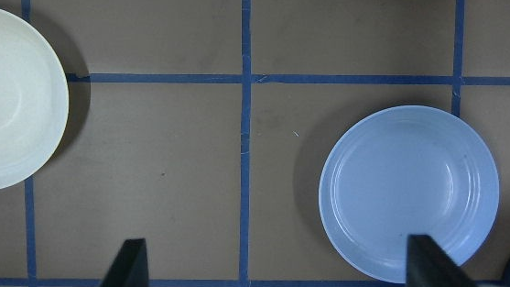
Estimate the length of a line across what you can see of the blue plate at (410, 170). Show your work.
Real span ≈ 19.8 cm
Edges: (321, 219), (494, 164)
Apparent span = √((494 − 321)² + (219 − 164)²) = 182 px
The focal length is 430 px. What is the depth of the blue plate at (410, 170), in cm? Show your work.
Distance from the camera = focal length × real span / apparent span = 430 × 19.8 / 182 = 46.8 cm
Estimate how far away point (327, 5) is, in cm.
47.3
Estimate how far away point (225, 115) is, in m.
0.48
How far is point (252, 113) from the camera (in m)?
0.48
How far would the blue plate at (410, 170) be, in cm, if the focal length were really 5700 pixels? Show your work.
Distance from the camera = focal length × real span / apparent span = 5700 × 19.8 / 182 = 620.1 cm
